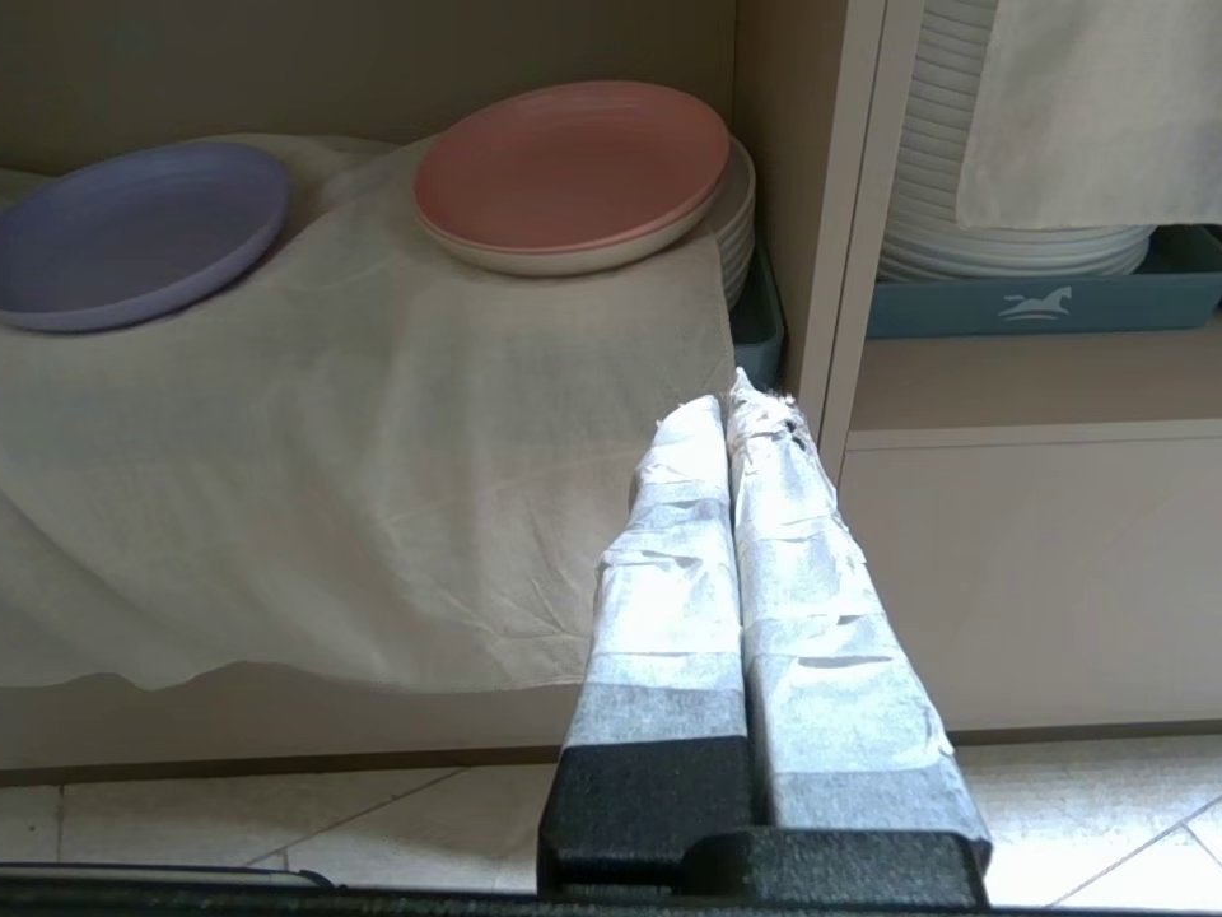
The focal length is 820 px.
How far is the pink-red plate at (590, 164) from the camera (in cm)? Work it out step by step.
Real size ≈ 19.1 cm
Endpoints: (415, 197), (729, 139)
Size in pixels = sqrt((729 - 415)^2 + (197 - 139)^2) = 319 px
Distance from the camera = focal length * real size / size in pixels = 820 * 19.1 / 319 = 49.1 cm
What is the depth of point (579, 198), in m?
0.500
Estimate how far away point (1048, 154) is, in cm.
44.4
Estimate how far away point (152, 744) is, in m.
0.697
